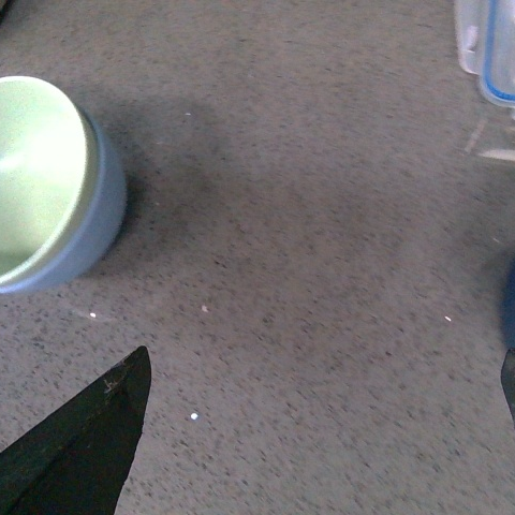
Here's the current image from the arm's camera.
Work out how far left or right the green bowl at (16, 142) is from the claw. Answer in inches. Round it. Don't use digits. Left: eight inches.
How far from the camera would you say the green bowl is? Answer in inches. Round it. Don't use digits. Twelve inches.
